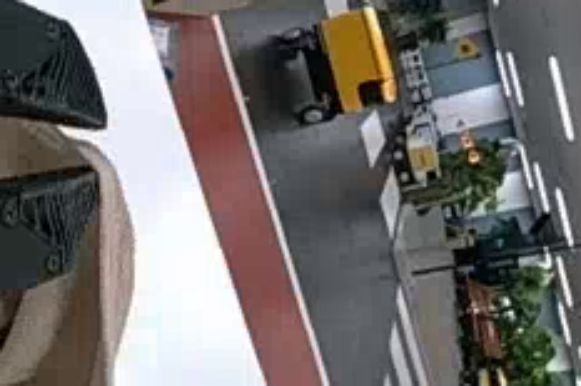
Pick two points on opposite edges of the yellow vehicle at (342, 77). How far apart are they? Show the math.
Actual size: about 68.4 cm
Edges: (327, 21), (352, 109)
Size in pixels = sqrt((352 - 327)^2 + (109 - 21)^2) = 91 px
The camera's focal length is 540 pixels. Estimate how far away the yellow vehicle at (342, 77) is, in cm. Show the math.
Depth = focal length * actual size / size in pixels = 540 * 68.4 / 91 = 405.9 cm
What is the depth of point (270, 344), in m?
2.659
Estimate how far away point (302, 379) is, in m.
2.950
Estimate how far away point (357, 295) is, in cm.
458.9
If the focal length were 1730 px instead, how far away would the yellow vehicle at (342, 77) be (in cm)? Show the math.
Depth = focal length * actual size / size in pixels = 1730 * 68.4 / 91 = 1300.4 cm
